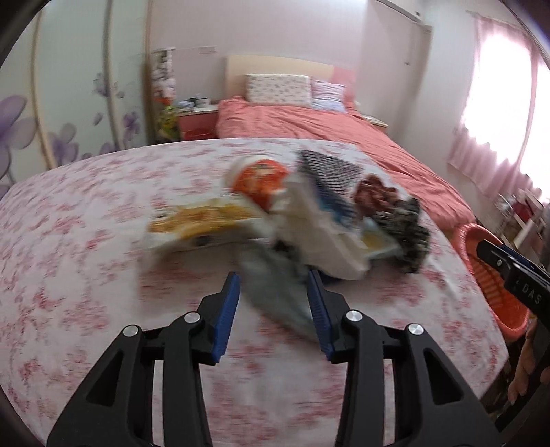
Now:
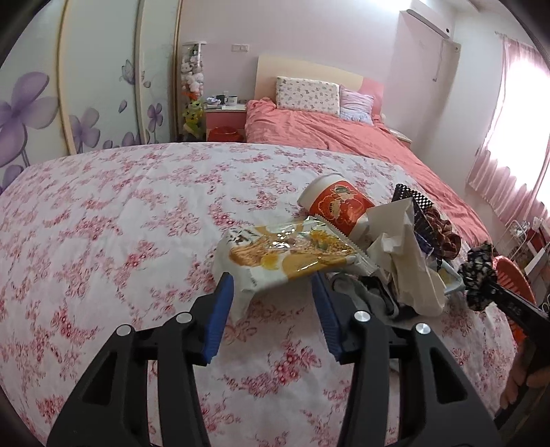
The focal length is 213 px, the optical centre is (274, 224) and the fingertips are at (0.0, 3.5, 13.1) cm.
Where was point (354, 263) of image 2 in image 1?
[251, 225]
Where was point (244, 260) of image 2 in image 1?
[158, 229]
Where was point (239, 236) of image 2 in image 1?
[162, 213]
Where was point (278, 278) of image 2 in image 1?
[174, 240]
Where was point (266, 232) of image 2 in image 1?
[184, 208]
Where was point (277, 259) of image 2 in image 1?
[182, 226]
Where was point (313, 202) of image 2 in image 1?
[236, 180]
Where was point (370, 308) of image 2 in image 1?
[272, 270]
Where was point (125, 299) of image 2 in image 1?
[82, 273]
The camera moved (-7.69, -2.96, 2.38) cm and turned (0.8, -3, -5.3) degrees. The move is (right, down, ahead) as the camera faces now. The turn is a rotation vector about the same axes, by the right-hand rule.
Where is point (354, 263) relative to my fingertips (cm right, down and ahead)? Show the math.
In image 1: (251, 225)
Lens distortion: small
With the camera's turn undone = (251, 225) rotated by (-0.8, 3, 5.3) degrees = (262, 226)
Disparity in x = 262 - 354 = -92 px
Pixels from centre = 262 - 274 = -12 px
Depth = (focal length * move right - pixels from centre * move ahead) / disparity = (213 * (-7.69) - (-12) * 2.38) / (-92) = (-1637.97 - (-28.56)) / (-92) = -1609.41 / (-92) = 17.5 cm
Right of the camera ≈ 7.1 cm
Down from the camera ≈ 3.4 cm
From the fingertips = (right, down, depth) - fingertips = (7.1, 3.4, 17.5) - (0.0, 3.5, 13.1) = (7.1, -0.1, 4.4) cm
Between the fingers? no
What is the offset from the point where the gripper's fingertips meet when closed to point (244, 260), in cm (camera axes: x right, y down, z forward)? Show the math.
In image 1: (158, 229)
Lens distortion: too large to triangulate
Estimated depth ≈ 15.3 cm
Right of the camera = (x - centre x) * depth / focal length = (244 - 274) * 15.3 / 213 = -2.2 cm
Down from the camera = (y - centre y) * depth / focal length = (260 - 224) * 15.3 / 213 = 2.6 cm
From the fingertips = (right, down, depth) - fingertips = (-2.2, 2.6, 15.3) - (0.0, 3.5, 13.1) = (-2.2, -0.9, 2.2) cm
Between the fingers? no
